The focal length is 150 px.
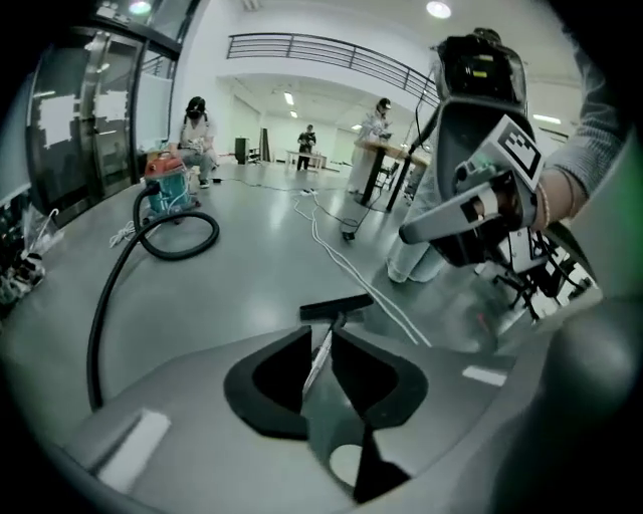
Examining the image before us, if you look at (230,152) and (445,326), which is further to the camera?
(230,152)

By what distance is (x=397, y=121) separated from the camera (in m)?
3.979

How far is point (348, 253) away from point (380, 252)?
0.810ft

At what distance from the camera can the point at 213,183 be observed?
163.9 centimetres

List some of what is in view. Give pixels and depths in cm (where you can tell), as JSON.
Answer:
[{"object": "vacuum canister", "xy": [166, 192]}, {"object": "wand", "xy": [319, 358], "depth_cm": 37.4}]

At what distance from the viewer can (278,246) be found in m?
0.805

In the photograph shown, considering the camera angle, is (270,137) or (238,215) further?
(270,137)

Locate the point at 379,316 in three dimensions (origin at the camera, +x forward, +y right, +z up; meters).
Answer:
(0.552, 0.234, -0.248)

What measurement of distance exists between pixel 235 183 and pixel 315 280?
1.871 meters

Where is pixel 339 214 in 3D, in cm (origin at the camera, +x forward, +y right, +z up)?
(139.7, 17.9, 37.8)

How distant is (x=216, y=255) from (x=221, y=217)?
447 mm

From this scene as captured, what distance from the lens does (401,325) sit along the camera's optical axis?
20.65 inches

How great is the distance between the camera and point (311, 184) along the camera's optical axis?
7.789 ft

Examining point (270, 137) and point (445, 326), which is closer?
point (445, 326)

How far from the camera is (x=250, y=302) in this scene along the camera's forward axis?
50.2cm

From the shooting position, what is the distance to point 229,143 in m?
3.877

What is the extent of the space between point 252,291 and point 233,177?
2.301 meters

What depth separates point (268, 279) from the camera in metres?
0.608
